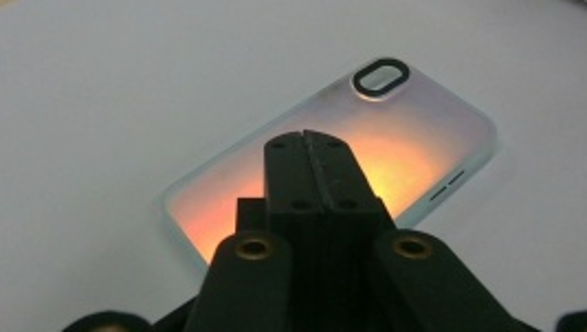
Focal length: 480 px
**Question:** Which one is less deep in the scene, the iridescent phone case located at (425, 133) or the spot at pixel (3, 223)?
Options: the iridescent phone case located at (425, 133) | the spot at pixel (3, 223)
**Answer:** the spot at pixel (3, 223)

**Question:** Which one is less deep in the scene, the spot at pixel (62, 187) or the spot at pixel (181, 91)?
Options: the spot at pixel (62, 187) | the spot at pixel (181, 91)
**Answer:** the spot at pixel (62, 187)

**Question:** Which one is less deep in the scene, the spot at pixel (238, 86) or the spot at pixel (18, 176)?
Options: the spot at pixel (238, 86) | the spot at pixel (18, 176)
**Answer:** the spot at pixel (18, 176)

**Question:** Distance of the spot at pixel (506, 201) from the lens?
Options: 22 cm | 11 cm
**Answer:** 22 cm

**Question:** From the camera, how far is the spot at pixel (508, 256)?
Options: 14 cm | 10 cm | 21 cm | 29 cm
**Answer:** 21 cm

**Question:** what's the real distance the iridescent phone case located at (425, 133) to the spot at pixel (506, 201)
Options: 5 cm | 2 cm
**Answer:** 5 cm

